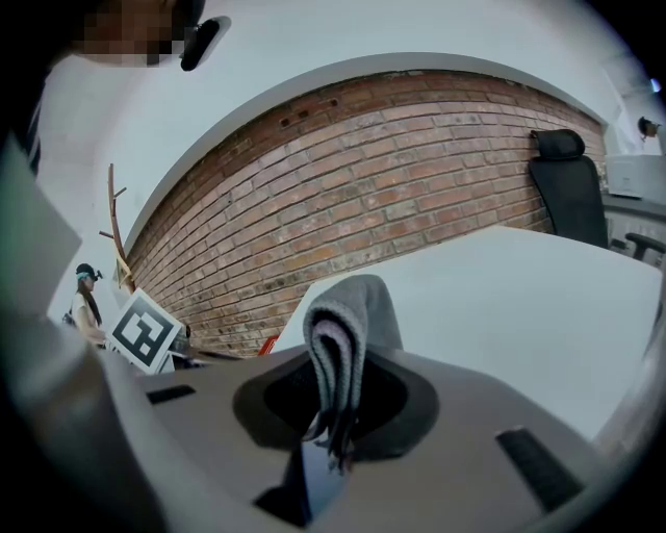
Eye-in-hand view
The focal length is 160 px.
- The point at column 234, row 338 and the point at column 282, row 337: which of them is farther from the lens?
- the point at column 234, row 338
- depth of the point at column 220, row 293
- 0.702 meters
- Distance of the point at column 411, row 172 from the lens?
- 0.479 meters
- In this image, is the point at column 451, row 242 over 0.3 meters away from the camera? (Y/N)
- Y
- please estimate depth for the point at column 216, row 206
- 0.577 meters
